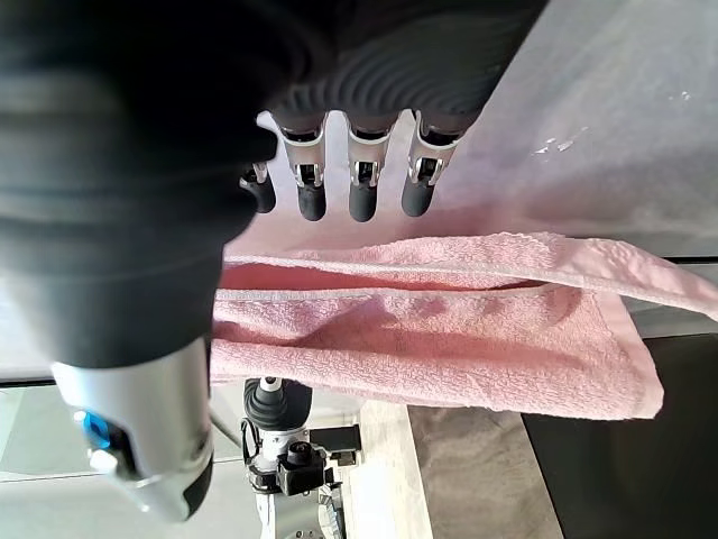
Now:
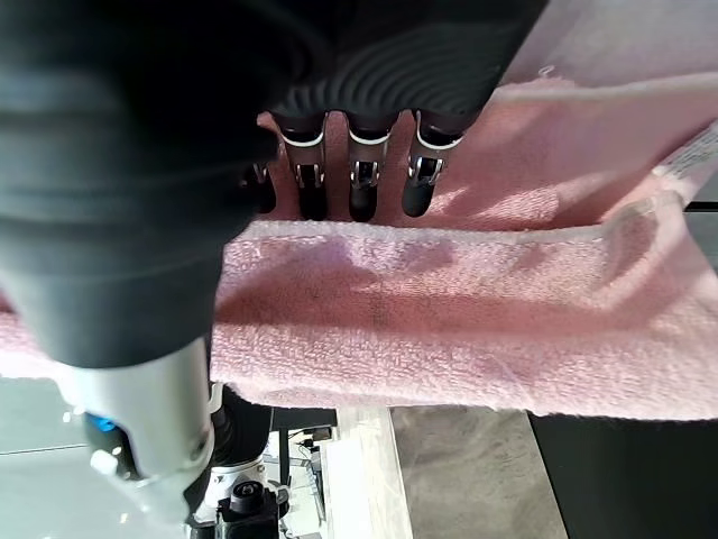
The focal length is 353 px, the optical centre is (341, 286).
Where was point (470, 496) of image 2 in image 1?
[478, 494]
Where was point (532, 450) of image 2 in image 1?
[530, 458]
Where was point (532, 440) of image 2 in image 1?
[529, 450]
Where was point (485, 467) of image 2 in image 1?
[489, 471]
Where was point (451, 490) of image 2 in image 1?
[461, 488]
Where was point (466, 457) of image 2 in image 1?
[473, 462]
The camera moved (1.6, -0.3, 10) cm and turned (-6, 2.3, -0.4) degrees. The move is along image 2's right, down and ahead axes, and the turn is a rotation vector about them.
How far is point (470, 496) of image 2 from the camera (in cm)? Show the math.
Match in image 1: (478, 494)
Lens distortion: small
Without the rotation = (478, 494) rotated by (6, -2.3, 0.4) degrees = (454, 445)
Parallax in y = 445 - 496 = -51 px
Pixels from centre = 445 - 286 = 159 px
Depth = (focal length * move down - pixels from centre * move ahead) / parallax = (353 * (-0.3) - 159 * 10) / (-51) = (-105.9 - 1590) / (-51) = -1695.9 / (-51) = 33.3 cm
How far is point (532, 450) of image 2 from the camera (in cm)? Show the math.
Match in image 1: (530, 458)
Lens distortion: small
Without the rotation = (530, 458) rotated by (6, -2.3, 0.4) degrees = (504, 413)
Parallax in y = 413 - 450 = -37 px
Pixels from centre = 413 - 286 = 127 px
Depth = (focal length * move down - pixels from centre * move ahead) / parallax = (353 * (-0.3) - 127 * 10) / (-37) = (-105.9 - 1270) / (-37) = -1375.9 / (-37) = 37.2 cm
